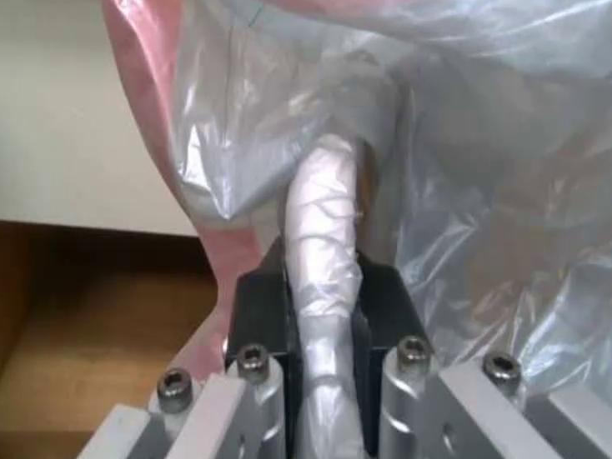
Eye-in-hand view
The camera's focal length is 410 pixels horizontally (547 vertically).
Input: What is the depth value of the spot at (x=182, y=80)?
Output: The z-distance from the camera to the spot at (x=182, y=80) is 13.2 centimetres.
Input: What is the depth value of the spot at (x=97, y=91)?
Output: The z-distance from the camera to the spot at (x=97, y=91) is 26.0 centimetres.
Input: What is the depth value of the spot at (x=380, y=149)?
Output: The z-distance from the camera to the spot at (x=380, y=149) is 13.3 centimetres.
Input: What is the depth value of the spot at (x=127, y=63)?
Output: The z-distance from the camera to the spot at (x=127, y=63) is 13.4 centimetres.
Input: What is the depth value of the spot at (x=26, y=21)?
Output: The z-distance from the camera to the spot at (x=26, y=21) is 23.5 centimetres.
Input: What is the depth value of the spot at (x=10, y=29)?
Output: The z-distance from the camera to the spot at (x=10, y=29) is 23.6 centimetres.
